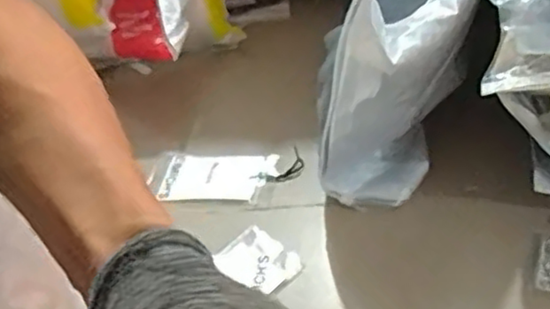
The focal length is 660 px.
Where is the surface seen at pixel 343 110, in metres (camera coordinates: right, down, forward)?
(0.058, -0.037, 0.547)

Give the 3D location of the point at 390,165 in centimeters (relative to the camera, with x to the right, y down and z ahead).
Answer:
(11.8, 1.1, 66.6)

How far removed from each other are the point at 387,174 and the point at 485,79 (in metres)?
0.186

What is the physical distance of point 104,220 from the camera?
29.0cm

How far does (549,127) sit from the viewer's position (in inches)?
22.20

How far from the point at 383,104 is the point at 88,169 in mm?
305

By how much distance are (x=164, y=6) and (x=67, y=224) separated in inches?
22.18

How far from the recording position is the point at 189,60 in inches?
36.56

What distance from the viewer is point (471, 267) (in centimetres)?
58.4

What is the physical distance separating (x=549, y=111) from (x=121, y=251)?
41.9 centimetres

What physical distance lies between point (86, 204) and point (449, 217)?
426 mm

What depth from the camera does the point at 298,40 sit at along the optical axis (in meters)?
0.999

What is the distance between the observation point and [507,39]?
0.496m

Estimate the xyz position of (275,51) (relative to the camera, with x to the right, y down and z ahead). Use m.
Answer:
(0.005, -0.151, 0.993)

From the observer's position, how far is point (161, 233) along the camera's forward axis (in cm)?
27.0

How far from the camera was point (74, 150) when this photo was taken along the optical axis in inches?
12.53

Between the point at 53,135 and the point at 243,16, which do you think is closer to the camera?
the point at 53,135

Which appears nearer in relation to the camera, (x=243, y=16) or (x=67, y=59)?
(x=67, y=59)

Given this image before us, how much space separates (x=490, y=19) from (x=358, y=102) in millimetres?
218

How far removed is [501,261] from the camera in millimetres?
579
